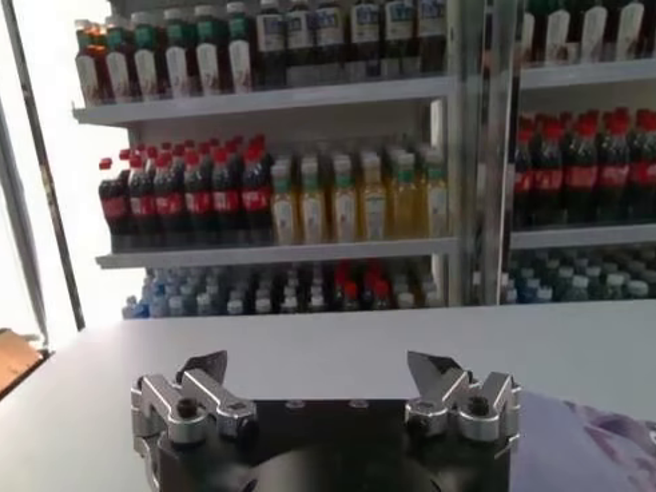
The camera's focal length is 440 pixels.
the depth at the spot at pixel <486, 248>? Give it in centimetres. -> About 96.4 centimetres from the camera.
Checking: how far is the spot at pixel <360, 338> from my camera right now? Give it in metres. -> Maybe 0.487 metres.
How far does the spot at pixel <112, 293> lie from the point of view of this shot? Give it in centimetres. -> The camera is 179.2 centimetres from the spot at pixel <112, 293>.
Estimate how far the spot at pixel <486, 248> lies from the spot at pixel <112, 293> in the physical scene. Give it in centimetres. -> Best guess: 151.0 centimetres.
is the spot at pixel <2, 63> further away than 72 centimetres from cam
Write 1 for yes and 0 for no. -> 1
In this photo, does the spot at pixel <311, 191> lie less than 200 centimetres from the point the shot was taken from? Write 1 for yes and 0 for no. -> 1
